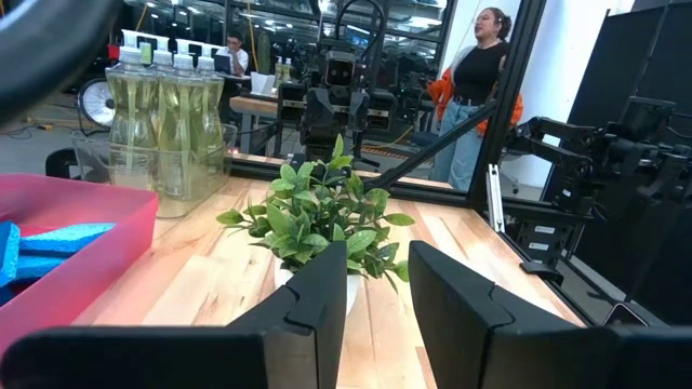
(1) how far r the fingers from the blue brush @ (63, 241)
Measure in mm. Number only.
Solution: 408
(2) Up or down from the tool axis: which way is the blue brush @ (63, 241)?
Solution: down
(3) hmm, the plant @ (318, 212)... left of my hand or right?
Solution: left
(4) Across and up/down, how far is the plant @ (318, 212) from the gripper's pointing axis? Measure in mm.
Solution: left: 36 / down: 57
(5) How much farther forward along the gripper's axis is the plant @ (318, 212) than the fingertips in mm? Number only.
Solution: 178
